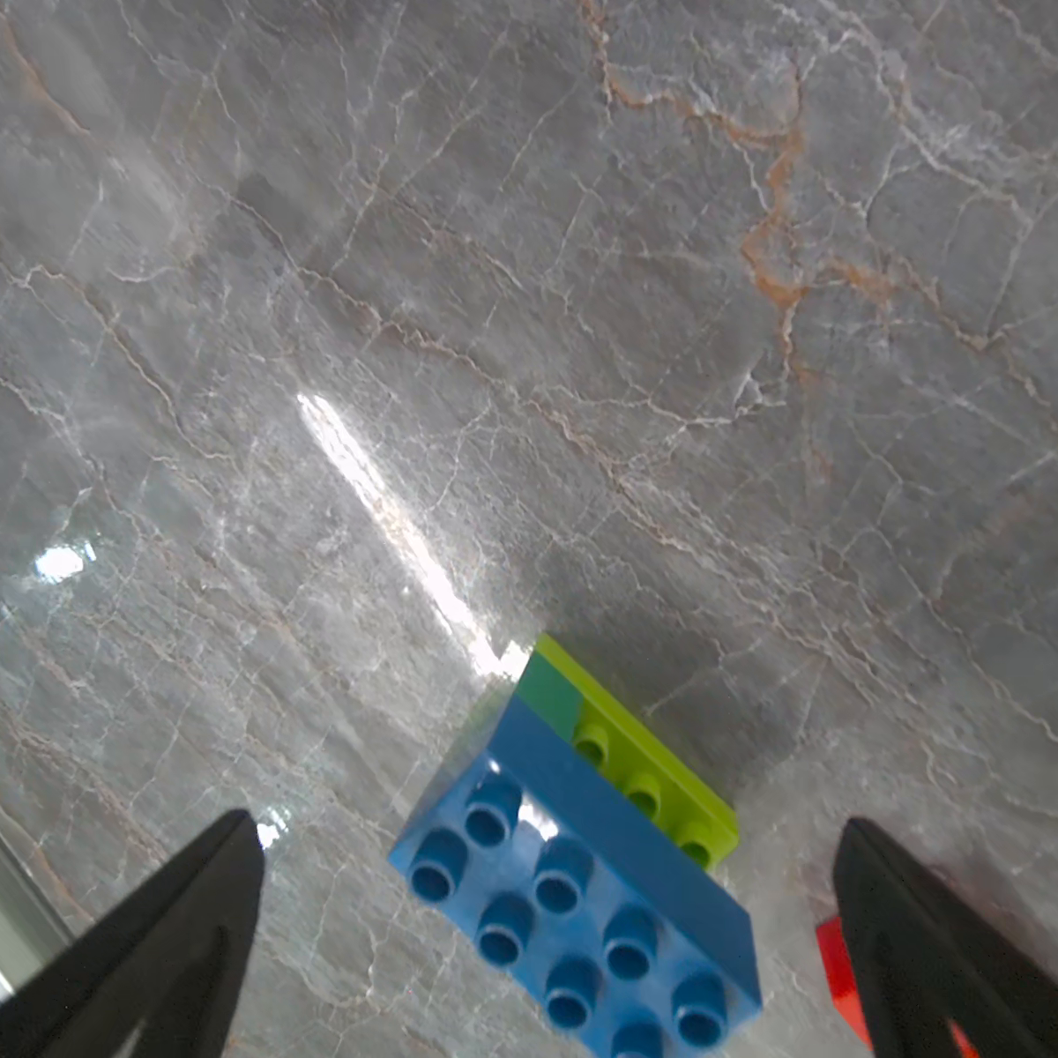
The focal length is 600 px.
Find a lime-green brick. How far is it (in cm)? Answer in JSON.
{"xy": [611, 740], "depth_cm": 13.9}
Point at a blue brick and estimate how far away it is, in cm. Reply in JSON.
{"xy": [582, 905], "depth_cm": 10.2}
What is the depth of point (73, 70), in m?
0.14
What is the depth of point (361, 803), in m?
0.17
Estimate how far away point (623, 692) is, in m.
0.15
